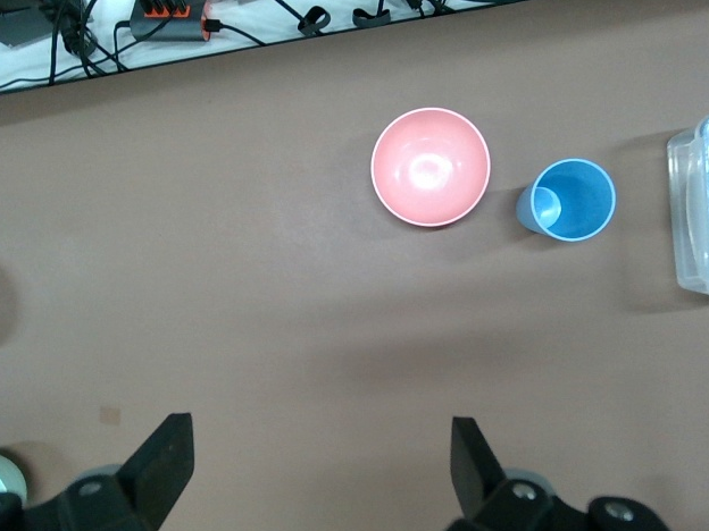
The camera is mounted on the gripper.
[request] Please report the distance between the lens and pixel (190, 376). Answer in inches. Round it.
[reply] 23 inches
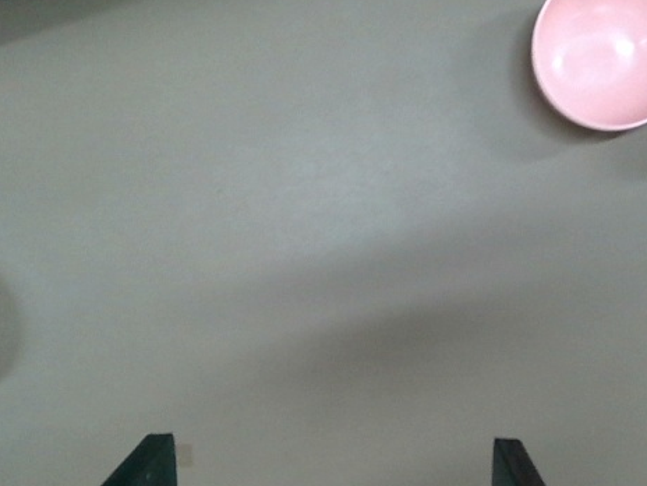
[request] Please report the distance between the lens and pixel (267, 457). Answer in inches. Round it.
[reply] 21 inches
